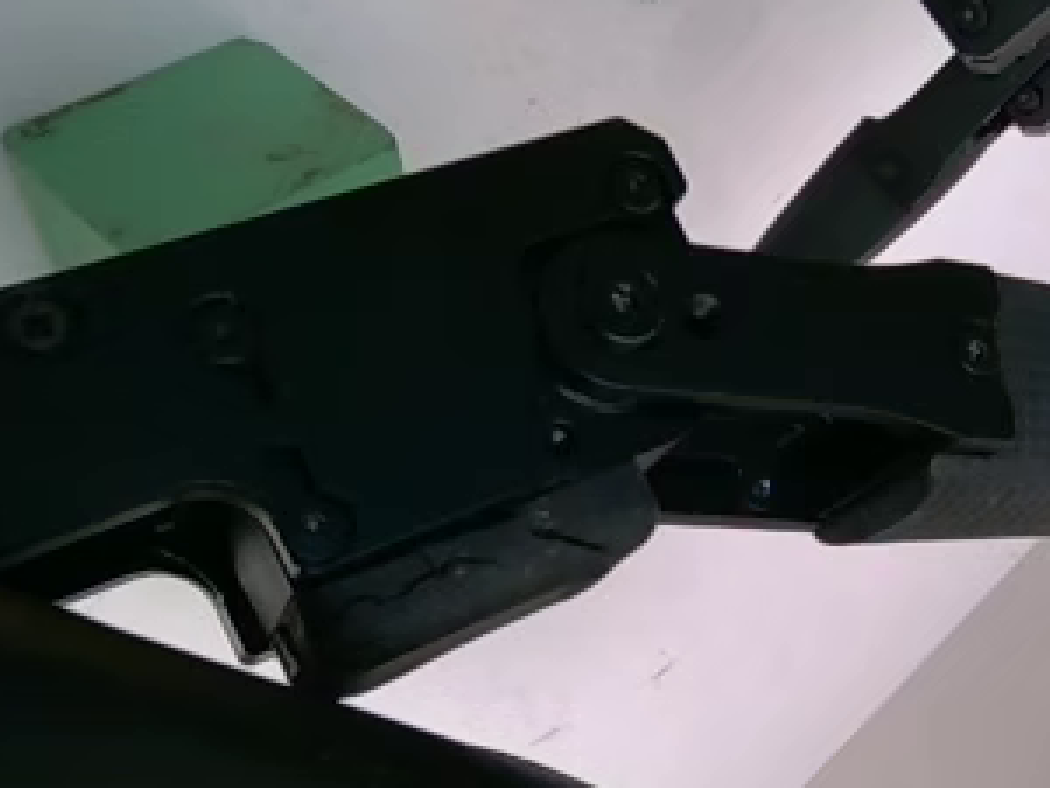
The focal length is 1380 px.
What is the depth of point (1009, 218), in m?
0.504
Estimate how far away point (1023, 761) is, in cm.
79.7
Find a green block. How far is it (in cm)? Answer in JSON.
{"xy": [229, 134], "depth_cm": 22.6}
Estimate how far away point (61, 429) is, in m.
0.075
